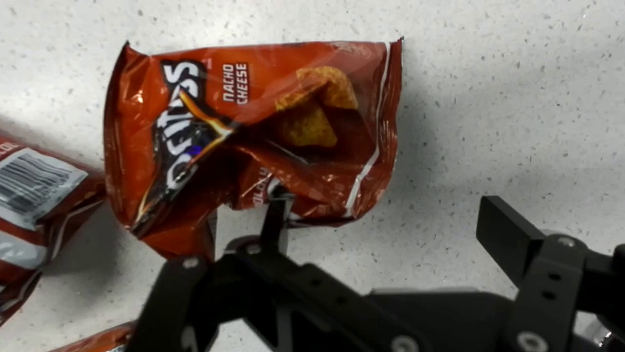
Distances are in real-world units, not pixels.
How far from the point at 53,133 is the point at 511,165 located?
26.5 centimetres

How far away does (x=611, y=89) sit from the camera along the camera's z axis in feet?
0.682

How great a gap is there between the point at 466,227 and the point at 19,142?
258 mm

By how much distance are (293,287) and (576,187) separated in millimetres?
210

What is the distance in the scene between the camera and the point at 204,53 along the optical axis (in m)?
0.145

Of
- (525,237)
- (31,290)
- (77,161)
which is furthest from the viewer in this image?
(77,161)

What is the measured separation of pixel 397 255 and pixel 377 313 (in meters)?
0.152

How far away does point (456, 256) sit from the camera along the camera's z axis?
0.226 meters

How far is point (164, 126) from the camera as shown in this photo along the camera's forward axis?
0.139m

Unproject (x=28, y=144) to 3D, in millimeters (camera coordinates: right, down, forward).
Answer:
(-162, -18, 202)

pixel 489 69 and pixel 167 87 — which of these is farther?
pixel 489 69

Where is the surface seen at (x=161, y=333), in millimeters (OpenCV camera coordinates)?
(-35, 36, 82)

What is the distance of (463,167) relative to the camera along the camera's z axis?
21.4 centimetres

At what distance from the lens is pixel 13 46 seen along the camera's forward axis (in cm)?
19.1

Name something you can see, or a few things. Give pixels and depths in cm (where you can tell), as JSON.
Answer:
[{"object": "orange bag", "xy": [105, 339]}, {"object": "red barcoded bag", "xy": [36, 188], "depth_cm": 17.8}]

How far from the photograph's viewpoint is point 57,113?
199 millimetres

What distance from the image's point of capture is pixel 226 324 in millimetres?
229

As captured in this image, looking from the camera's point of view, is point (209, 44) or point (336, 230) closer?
point (209, 44)
